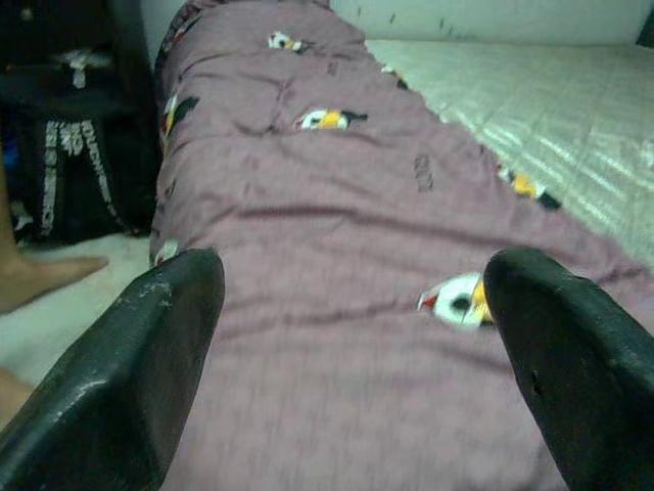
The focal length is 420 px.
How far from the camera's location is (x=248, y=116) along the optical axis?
742 millimetres

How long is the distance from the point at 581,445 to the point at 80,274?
3.614 feet

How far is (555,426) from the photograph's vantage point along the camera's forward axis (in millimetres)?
74

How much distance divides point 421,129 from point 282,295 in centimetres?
46.2

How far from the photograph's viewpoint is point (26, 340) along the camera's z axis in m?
0.860

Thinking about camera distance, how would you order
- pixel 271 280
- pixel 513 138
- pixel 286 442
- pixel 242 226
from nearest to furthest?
1. pixel 286 442
2. pixel 271 280
3. pixel 242 226
4. pixel 513 138

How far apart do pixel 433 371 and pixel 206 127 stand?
0.565 m

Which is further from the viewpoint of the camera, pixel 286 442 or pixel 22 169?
pixel 22 169

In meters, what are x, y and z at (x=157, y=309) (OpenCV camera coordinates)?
(-0.029, 0.011, 0.069)

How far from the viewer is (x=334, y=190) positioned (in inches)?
21.58

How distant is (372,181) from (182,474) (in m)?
0.411

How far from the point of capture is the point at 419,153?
65.4 cm

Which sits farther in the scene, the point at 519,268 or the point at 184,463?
the point at 184,463

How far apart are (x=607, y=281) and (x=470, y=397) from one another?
229 millimetres

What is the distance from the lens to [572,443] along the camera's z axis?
2.71 inches

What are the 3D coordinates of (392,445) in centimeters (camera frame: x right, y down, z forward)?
(4.4, 14.0, 29.2)

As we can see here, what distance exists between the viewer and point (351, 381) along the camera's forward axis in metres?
0.327

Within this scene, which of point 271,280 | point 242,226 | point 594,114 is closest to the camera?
point 271,280

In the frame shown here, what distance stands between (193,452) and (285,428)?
0.224 ft

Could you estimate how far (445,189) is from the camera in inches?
22.66

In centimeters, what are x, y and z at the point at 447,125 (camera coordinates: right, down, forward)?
(20.8, -21.5, 74.2)

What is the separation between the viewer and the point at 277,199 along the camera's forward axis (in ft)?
1.692

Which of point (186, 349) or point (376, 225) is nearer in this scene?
point (186, 349)
